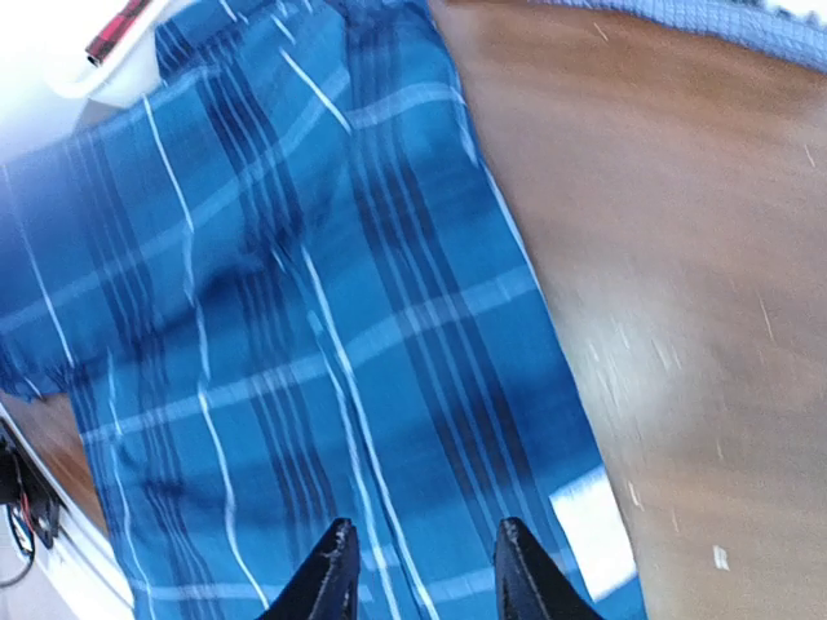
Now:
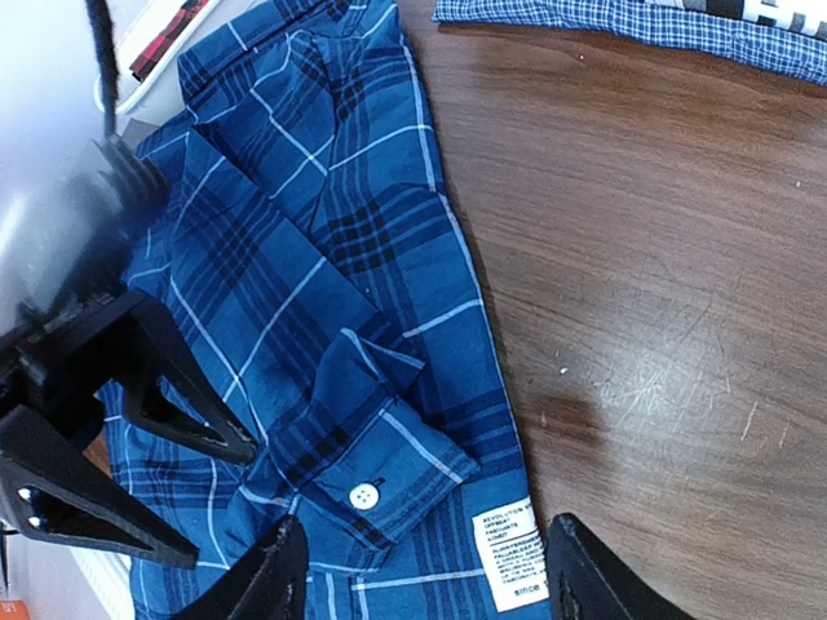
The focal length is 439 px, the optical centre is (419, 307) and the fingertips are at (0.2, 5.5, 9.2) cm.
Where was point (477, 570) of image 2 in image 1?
[562, 550]
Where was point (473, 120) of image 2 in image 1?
[492, 88]
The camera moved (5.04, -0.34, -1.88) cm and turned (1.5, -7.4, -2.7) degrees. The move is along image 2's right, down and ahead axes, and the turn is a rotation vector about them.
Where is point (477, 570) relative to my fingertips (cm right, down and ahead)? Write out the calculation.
Same point in image 1: (562, 550)
Lens distortion: too large to triangulate
Depth: about 17.4 cm
Right of the camera: about 2.6 cm
Down from the camera: about 12.0 cm
From the fingertips = (right, down, depth) - fingertips = (2.6, 12.0, 17.4) - (0.2, 5.5, 9.2) = (2.4, 6.5, 8.2) cm
If I closed now, would that point be between the fingertips? no
